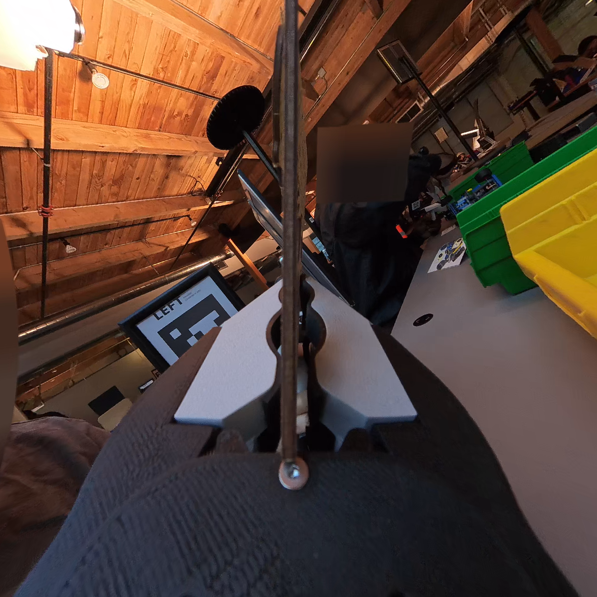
Prompt: Compared to the wooden sheet near (289, 193), how much farther from the lens is the table near (484, 371) in inches? Just the number.
Response: 6.7

Prompt: Compared to the green bin near (484, 245), how much farther from the lens is the spot at (239, 124) in inches? Just the number.
Response: 47.3

Prompt: Compared to the spot at (291, 157), how much farther from the lens is the spot at (94, 172) in inches? Just the number.
Response: 116.9

Prompt: Compared to the spot at (236, 551), how much farther from the lens is the spot at (80, 107) in inches? Just the number.
Response: 90.5

Prompt: Can you tell how far the spot at (363, 460) is from the camera in inches? Just the number.
Response: 2.0

